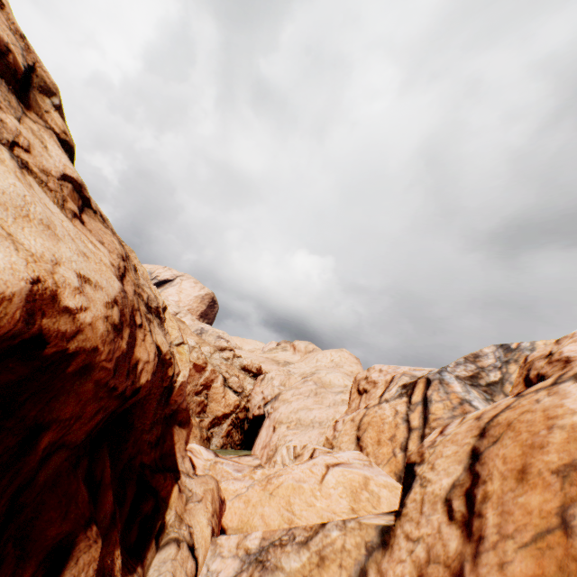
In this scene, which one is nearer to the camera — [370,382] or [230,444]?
[370,382]

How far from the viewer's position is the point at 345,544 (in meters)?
8.46

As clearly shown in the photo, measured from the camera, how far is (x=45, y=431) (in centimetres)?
488

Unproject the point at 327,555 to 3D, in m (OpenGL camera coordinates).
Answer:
(1.15, -7.83, -8.45)

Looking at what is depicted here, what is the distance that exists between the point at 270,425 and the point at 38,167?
24875mm

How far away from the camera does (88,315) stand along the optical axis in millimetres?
5227

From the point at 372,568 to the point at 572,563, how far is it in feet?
18.7

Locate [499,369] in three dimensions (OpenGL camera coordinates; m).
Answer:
(12.05, -4.60, -16.44)

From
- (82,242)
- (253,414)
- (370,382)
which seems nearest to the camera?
(82,242)

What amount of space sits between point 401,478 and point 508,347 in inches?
387

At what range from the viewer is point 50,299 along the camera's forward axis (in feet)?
14.4

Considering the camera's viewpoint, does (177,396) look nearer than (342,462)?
Yes

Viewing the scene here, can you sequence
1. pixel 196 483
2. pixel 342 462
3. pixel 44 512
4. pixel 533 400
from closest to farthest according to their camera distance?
pixel 44 512
pixel 533 400
pixel 196 483
pixel 342 462

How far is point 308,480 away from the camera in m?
15.3

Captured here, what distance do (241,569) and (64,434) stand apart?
7484 millimetres

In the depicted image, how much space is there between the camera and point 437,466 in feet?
27.9

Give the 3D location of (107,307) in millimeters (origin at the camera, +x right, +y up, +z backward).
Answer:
(-3816, -409, -6090)

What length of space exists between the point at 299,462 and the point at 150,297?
46.3 feet

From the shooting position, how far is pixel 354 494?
553 inches

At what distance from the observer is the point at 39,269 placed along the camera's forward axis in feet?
14.5

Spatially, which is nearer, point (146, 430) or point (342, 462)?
point (146, 430)

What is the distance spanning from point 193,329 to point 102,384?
75.7m

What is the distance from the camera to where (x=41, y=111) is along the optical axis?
25.8ft
